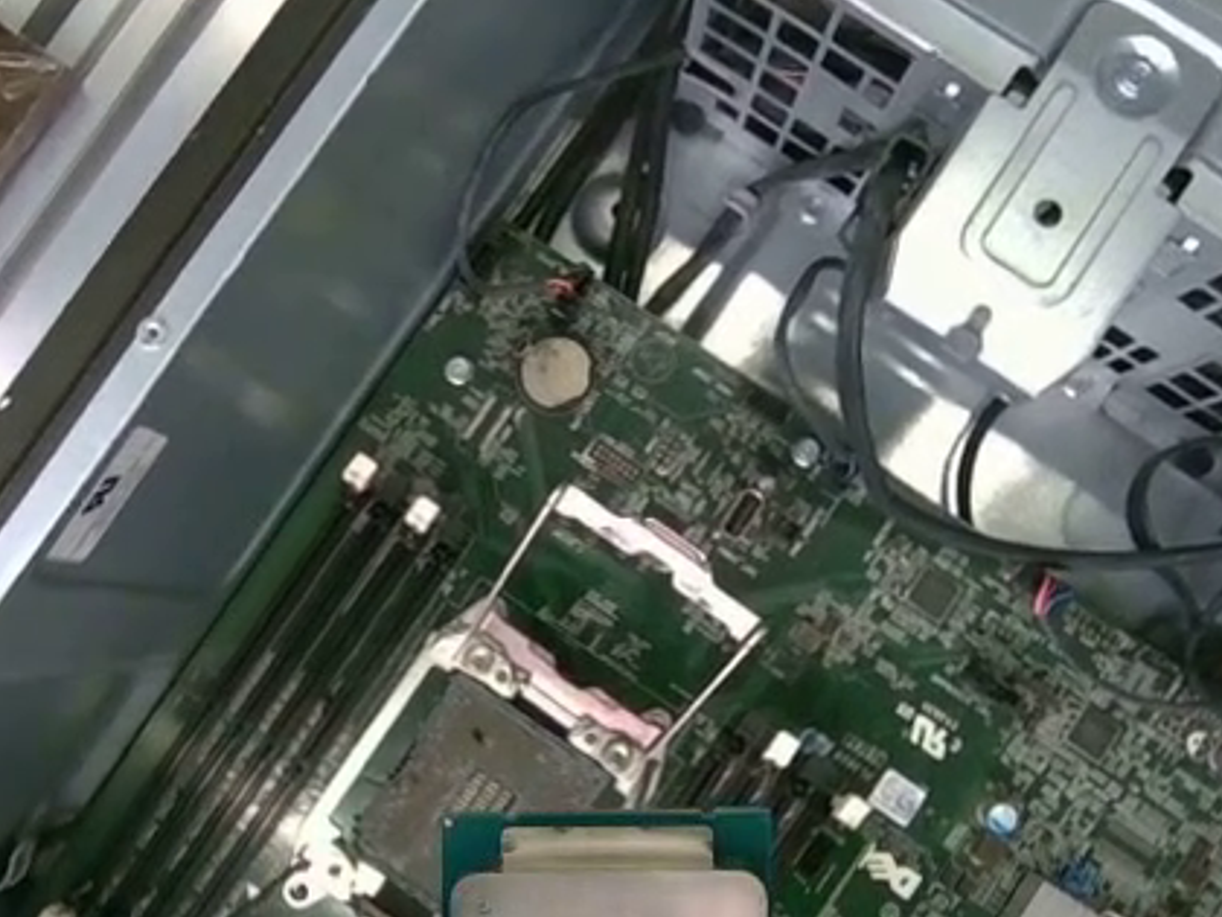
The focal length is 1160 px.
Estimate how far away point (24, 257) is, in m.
0.358
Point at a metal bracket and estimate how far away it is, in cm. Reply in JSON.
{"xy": [1037, 228], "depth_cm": 24.7}
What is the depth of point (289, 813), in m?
0.321
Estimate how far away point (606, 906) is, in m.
0.157
